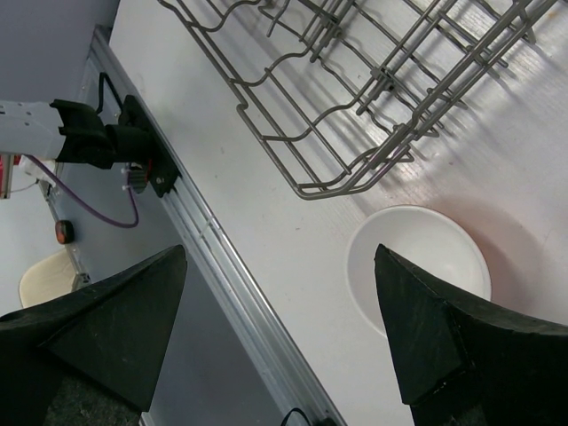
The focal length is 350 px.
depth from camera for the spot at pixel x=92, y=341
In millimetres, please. 81 mm.
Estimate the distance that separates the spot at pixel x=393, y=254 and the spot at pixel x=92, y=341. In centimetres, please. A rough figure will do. 10 cm.
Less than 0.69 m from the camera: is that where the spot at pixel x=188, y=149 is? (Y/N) Y.
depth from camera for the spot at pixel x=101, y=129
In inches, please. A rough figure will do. 20 in.
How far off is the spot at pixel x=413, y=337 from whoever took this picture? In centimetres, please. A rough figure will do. 10 cm.
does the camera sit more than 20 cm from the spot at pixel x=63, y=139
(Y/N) Y.
